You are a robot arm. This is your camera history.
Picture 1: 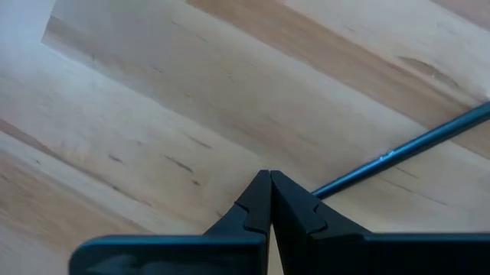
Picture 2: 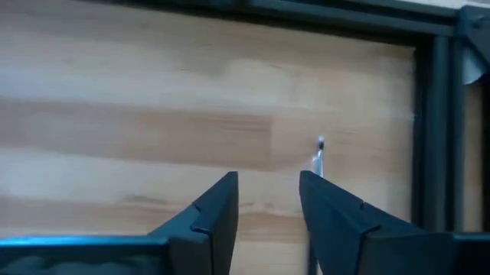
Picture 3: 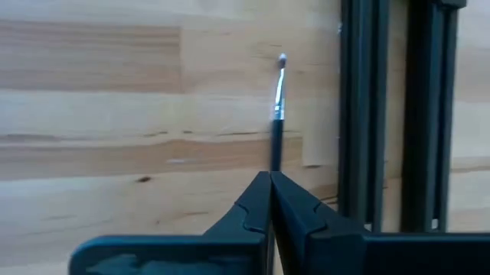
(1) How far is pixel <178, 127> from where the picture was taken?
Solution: Depth: 13.7 centimeters.
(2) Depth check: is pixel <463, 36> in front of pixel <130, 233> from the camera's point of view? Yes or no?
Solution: no
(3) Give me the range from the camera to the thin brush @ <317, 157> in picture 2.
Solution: The camera is 16.3 centimeters from the thin brush @ <317, 157> in picture 2.
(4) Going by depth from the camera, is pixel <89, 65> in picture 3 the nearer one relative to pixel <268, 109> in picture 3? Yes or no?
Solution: yes
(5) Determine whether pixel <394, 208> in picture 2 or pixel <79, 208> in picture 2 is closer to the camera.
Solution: Closer: pixel <79, 208> in picture 2
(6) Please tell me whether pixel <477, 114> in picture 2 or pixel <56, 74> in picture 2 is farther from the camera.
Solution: It would be pixel <477, 114> in picture 2.
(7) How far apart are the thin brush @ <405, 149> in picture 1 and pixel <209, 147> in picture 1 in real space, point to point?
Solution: Approximately 8.1 centimeters.
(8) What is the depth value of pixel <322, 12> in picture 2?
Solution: Looks like 15.6 centimeters.
